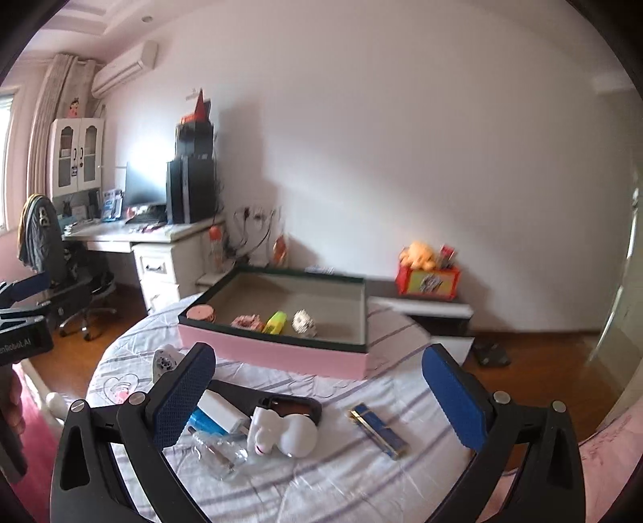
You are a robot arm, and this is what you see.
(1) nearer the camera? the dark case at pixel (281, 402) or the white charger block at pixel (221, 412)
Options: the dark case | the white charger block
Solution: the white charger block
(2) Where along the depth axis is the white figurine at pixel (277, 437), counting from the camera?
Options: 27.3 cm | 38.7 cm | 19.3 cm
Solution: 19.3 cm
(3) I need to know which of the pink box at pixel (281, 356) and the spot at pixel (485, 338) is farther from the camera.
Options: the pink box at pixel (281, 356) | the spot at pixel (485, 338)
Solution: the spot at pixel (485, 338)
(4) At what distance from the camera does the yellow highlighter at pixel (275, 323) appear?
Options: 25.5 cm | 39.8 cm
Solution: 39.8 cm
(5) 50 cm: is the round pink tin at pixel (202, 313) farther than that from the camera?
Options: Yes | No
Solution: No
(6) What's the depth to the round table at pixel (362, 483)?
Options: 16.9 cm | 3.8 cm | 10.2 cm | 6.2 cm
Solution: 16.9 cm
